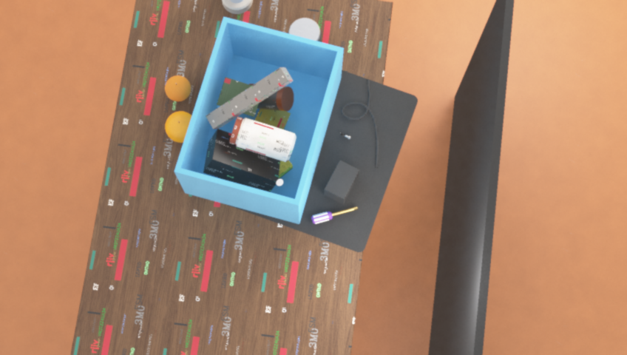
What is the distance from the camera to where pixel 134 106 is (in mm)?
2683

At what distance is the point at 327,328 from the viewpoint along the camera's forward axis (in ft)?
8.359

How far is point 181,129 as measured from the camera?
8.514ft

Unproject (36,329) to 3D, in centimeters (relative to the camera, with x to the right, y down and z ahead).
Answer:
(-86.8, 47.6, 325.8)

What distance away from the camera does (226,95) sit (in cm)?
254.4

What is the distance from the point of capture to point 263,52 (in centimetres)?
263.4

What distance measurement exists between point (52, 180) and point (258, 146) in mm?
1158

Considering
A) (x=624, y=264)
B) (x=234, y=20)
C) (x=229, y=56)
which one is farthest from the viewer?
(x=624, y=264)

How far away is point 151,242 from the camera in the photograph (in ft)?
8.522

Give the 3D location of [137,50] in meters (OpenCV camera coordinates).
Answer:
(-0.461, -0.332, 2.720)

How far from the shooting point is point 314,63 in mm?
2609

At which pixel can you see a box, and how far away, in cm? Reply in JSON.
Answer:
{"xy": [239, 163], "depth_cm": 248.8}

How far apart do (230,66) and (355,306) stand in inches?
27.62

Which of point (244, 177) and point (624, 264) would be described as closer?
point (244, 177)

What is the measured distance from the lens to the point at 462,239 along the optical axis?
2754mm

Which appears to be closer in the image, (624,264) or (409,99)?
(409,99)

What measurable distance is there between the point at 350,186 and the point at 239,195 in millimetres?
285

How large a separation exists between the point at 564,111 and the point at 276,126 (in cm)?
123.8
